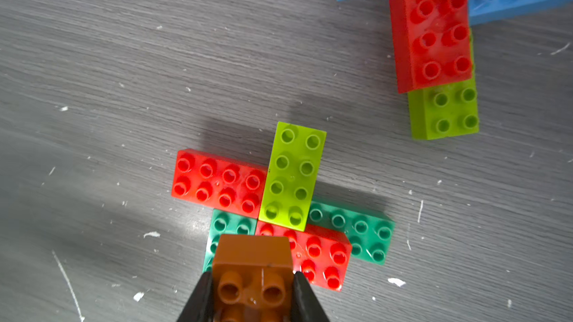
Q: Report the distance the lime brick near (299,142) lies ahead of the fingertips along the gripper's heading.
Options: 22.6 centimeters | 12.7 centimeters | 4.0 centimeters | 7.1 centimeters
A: 7.1 centimeters
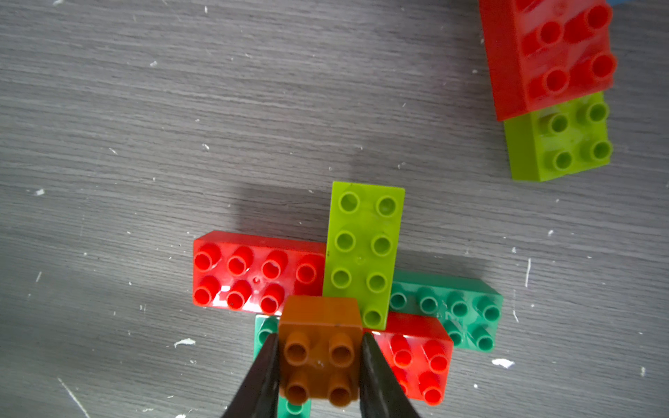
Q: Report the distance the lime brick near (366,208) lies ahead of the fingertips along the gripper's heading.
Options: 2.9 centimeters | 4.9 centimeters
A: 2.9 centimeters
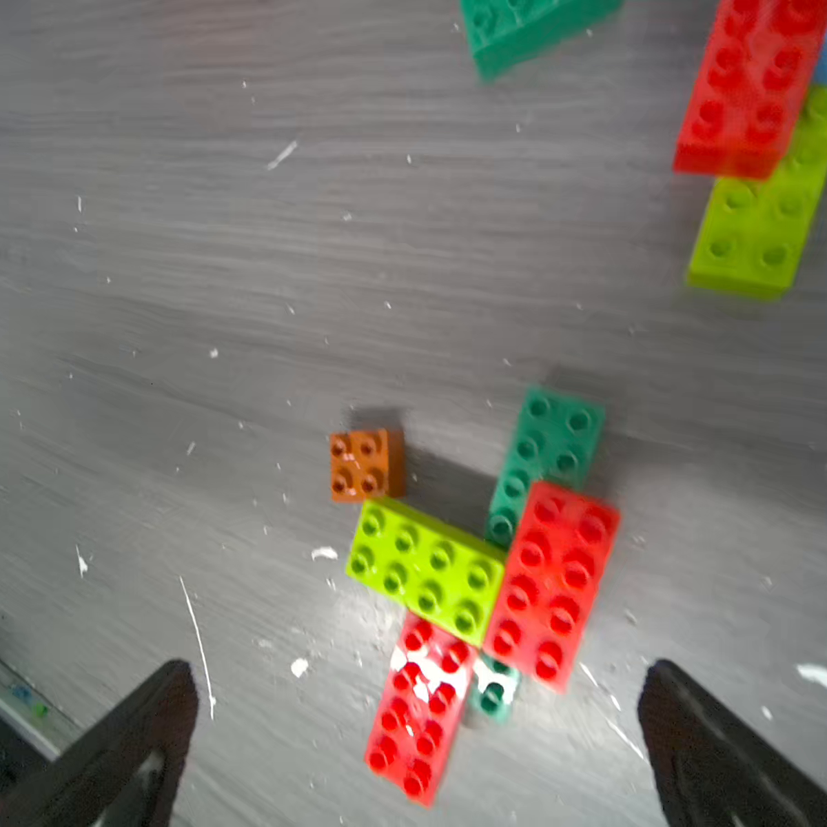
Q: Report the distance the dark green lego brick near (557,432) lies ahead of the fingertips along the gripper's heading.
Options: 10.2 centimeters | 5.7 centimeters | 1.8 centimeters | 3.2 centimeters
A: 10.2 centimeters
